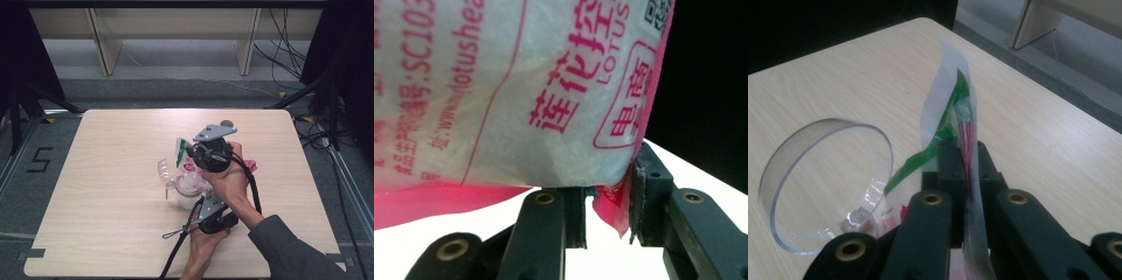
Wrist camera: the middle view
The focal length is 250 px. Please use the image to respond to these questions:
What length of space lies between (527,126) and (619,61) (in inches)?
1.11

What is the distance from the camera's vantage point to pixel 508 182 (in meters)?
0.074

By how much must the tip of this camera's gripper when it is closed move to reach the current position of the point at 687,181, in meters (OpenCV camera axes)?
(0.118, 0.037, 0.150)

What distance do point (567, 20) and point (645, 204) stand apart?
0.182 feet

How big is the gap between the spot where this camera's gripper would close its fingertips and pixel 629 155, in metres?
0.033

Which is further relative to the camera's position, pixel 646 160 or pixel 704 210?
pixel 646 160

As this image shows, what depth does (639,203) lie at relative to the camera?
7.8 cm

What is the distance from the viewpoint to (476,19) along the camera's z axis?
50 millimetres

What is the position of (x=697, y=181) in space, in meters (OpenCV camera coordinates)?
(0.149, 0.045, 0.265)

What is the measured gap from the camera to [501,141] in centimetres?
6.7

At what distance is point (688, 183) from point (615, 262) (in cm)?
14.5

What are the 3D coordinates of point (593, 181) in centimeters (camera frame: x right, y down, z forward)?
(1.0, 1.3, 7.8)

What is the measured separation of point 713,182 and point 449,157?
284 mm

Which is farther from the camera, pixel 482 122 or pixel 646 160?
pixel 646 160

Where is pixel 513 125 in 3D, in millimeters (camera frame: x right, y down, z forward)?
(-12, -4, 65)

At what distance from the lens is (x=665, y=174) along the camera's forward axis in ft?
0.249

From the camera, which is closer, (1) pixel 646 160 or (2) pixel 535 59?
(2) pixel 535 59

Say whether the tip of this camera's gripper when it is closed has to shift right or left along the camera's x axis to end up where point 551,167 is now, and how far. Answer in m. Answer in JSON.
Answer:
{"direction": "left", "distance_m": 0.022}

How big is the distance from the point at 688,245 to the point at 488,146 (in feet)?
0.182

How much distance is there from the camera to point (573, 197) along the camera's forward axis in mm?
80

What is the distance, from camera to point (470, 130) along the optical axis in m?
0.065

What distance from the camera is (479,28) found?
0.166 ft

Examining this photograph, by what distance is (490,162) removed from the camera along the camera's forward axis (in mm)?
70

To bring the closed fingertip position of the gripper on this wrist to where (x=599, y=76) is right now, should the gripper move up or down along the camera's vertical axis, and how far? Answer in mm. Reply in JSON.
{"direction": "up", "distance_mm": 23}
